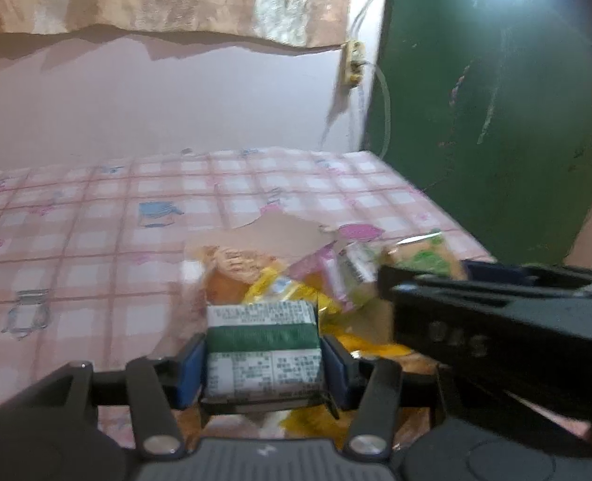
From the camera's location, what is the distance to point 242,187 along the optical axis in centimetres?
50.4

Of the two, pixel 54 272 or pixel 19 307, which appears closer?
pixel 19 307

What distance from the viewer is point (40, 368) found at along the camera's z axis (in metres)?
0.205

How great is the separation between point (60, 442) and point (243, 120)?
1097mm

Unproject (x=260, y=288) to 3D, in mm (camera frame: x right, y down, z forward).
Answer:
(-25, 35, 250)

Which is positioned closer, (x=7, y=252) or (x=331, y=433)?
(x=331, y=433)

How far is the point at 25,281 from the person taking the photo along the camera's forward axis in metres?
0.272

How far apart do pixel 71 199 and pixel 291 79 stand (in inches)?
32.57

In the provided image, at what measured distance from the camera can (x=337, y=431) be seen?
184 mm

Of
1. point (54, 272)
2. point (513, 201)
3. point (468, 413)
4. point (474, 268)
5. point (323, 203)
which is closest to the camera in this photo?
point (468, 413)

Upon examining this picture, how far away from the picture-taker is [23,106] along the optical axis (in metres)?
0.728

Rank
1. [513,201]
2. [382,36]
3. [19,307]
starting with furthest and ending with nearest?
1. [382,36]
2. [513,201]
3. [19,307]

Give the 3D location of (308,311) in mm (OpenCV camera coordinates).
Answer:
(5, 30, 146)

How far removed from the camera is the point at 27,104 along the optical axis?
2.404 ft

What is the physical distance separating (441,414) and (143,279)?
0.301m

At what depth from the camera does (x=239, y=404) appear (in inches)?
4.55

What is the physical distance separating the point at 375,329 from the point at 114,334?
0.210 m

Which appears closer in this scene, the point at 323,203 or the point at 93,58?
the point at 323,203

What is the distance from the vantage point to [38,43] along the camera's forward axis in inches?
25.66

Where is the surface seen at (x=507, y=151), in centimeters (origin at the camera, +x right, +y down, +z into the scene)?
(47.9, -20.3, 66.2)

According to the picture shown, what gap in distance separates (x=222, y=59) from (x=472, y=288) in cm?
102.0

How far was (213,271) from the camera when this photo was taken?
0.276 meters

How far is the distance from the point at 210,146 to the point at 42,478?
1100 mm
